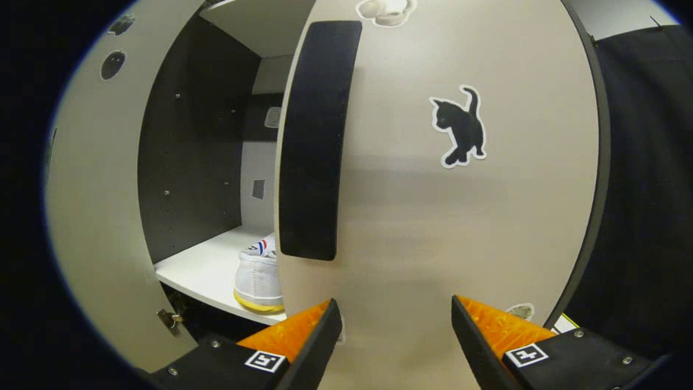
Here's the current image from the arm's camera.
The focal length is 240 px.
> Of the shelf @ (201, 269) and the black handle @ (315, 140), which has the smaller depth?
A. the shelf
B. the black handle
B
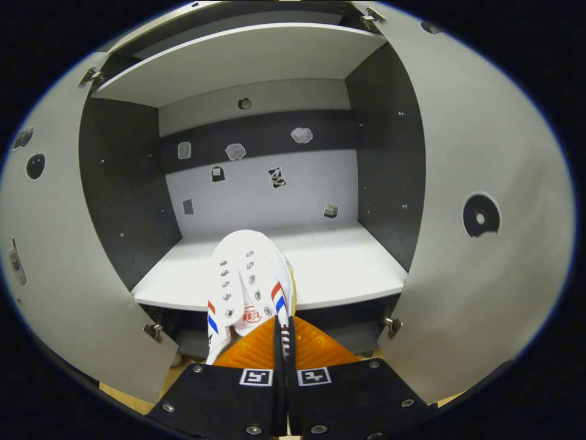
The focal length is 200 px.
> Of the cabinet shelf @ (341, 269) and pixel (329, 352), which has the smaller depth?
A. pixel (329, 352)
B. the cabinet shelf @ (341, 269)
A
